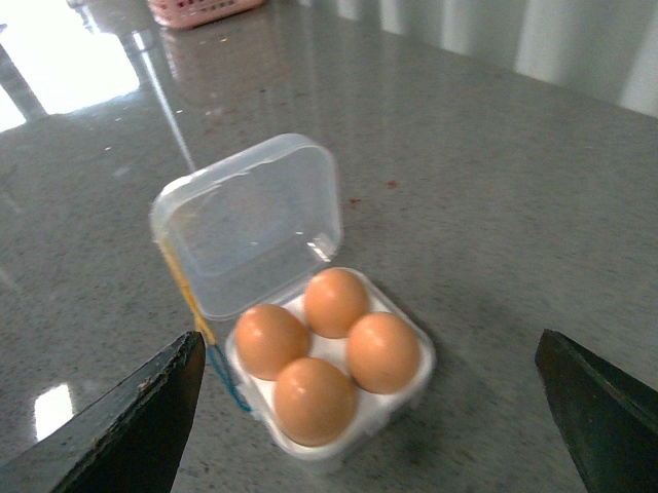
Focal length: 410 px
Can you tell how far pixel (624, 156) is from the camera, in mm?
400

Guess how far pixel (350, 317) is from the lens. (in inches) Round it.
10

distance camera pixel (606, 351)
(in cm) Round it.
26

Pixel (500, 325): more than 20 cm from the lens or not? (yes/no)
Yes.

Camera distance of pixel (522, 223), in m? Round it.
0.35

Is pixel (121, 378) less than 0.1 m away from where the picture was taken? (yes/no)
No.

